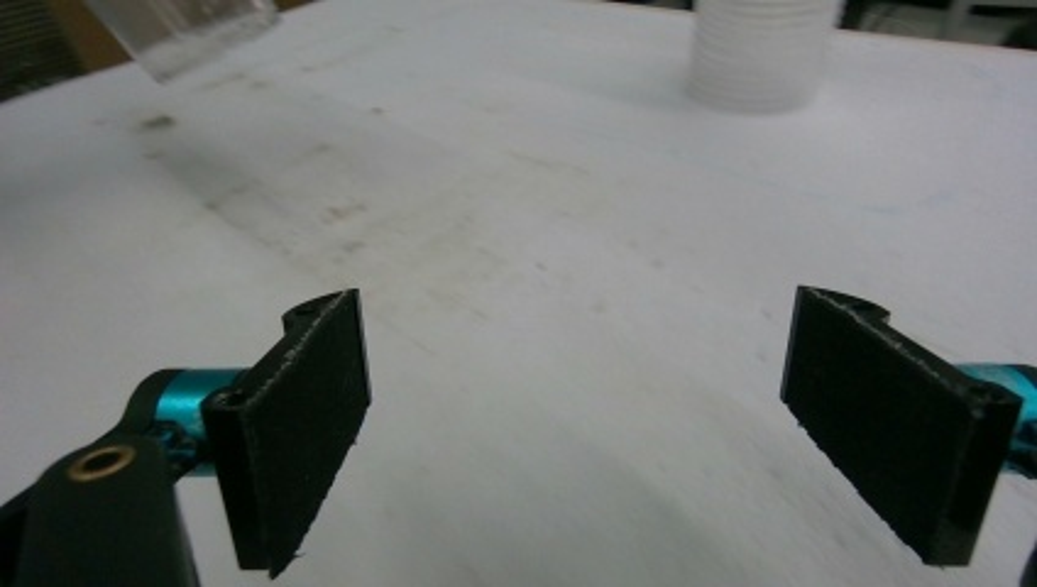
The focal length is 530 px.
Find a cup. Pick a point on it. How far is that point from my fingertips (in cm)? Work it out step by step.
Where the fingertips would meet: pixel (560, 323), depth ≈ 11.2 cm
Cup: pixel (761, 37), depth ≈ 25.7 cm
Forward = object depth - fingertip depth = 25.7 - 11.2 = 14.5 cm
Right of the fingertips ≈ 11.0 cm
Down from the fingertips ≈ -13.0 cm
Distance = √(forward² + right² + down²) = √(14.5² + 11.0² + (-13.0)²) = 22.4 cm
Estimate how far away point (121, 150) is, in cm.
33.5
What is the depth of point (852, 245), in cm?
19.8
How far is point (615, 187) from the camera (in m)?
0.243
